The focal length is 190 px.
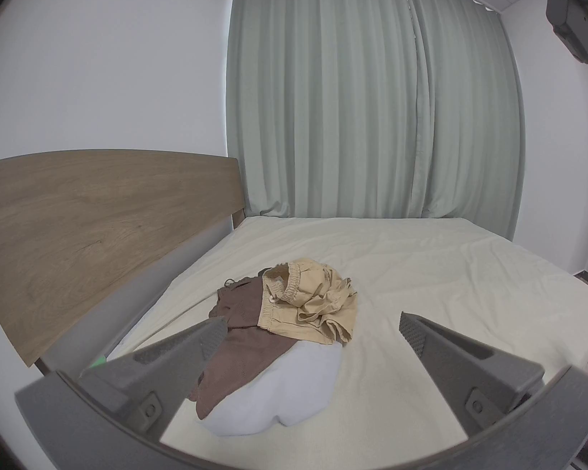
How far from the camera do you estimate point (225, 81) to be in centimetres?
114.8

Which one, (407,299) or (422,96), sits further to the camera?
(422,96)

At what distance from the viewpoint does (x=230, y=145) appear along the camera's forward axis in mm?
1310

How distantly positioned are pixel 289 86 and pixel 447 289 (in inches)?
61.42

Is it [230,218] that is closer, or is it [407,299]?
[407,299]

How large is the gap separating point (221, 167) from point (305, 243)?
720 mm

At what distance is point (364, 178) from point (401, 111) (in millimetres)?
624

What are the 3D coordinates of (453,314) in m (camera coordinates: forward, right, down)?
(0.406, 0.456, 0.241)

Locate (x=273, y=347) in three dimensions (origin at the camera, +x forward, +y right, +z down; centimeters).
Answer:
(35.8, -4.5, 23.5)

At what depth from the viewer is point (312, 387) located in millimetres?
281

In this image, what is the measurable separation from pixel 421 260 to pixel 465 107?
149.3cm

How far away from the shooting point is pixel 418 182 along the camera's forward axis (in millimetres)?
1274

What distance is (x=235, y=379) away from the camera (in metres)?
0.279

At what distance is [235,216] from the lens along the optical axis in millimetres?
1467

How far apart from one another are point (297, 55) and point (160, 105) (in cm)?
105.6

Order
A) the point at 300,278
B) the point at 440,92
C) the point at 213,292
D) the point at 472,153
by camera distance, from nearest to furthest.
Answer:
the point at 300,278
the point at 213,292
the point at 440,92
the point at 472,153

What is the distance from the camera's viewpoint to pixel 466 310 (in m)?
0.404

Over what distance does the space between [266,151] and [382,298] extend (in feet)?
4.086

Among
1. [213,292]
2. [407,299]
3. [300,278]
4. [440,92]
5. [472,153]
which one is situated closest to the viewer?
[300,278]

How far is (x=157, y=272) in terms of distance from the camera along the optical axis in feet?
2.114

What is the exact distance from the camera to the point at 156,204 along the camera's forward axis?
59.6 cm

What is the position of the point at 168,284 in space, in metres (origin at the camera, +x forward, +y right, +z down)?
(0.709, -0.540, 0.216)

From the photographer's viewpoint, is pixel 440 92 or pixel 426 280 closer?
pixel 426 280
